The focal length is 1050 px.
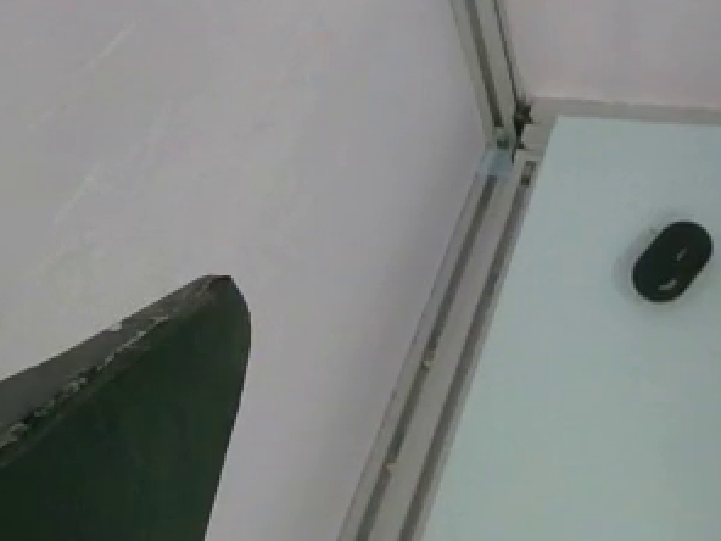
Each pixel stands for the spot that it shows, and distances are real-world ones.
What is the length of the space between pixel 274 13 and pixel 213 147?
0.08 meters

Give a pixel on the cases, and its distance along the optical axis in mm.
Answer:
(673,259), 677 mm

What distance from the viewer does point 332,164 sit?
0.63 m

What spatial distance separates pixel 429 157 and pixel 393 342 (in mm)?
136

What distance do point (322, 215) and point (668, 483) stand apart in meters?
0.26

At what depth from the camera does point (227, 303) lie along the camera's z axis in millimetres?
151

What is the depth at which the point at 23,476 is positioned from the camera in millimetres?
97

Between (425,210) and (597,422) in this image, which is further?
(425,210)

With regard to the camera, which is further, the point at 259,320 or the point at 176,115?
the point at 259,320

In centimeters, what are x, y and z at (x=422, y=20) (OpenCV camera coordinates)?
(4.4, -17.5, 72.6)

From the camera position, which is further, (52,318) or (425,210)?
(425,210)

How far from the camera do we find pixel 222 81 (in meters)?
0.52

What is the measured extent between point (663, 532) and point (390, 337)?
237 millimetres

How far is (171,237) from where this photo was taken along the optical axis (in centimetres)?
49.9

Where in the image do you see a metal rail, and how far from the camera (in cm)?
(425, 388), 73.1 cm

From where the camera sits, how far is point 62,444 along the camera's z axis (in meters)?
0.10

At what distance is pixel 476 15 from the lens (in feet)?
2.57

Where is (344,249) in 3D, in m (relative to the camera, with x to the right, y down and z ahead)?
(-0.007, -0.014, 0.658)

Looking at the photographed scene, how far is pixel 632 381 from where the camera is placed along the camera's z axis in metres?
0.66
